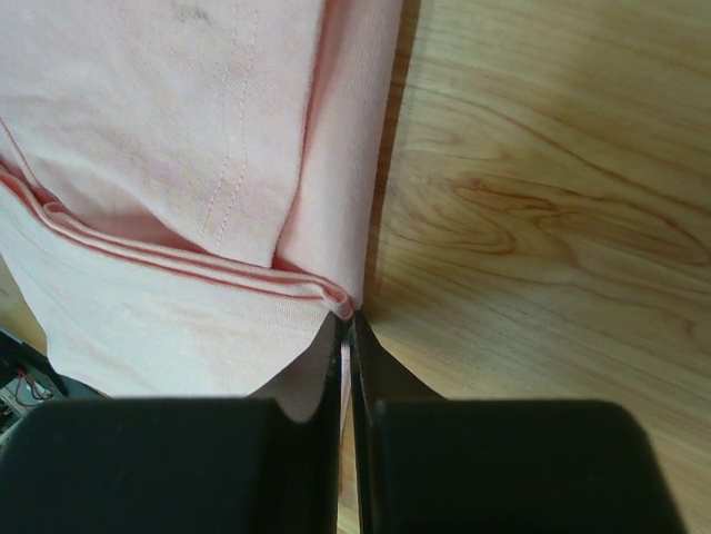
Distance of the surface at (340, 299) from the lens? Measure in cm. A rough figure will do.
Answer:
Close to 14 cm.
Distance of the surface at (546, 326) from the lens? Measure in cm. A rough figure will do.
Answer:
Close to 11 cm.
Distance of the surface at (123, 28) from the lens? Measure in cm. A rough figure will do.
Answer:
Close to 11 cm.
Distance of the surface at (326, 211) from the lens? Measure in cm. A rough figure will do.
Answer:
Close to 12 cm.
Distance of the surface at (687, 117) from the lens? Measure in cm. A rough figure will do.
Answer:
Close to 7 cm.
